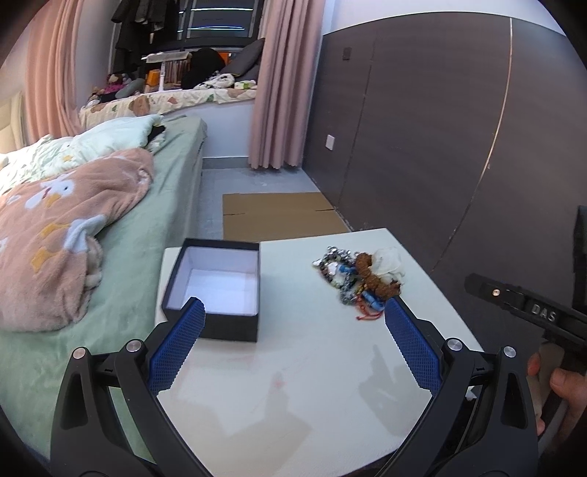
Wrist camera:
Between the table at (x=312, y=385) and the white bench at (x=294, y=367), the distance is 31 millimeters.
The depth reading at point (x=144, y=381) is 47 millimeters.
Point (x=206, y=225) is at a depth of 1129 millimeters.
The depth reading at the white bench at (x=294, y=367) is 225 millimeters.
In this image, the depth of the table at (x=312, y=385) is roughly 208 millimeters.
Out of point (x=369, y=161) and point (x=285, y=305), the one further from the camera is point (x=369, y=161).
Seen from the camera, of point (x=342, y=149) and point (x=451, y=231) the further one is point (x=342, y=149).
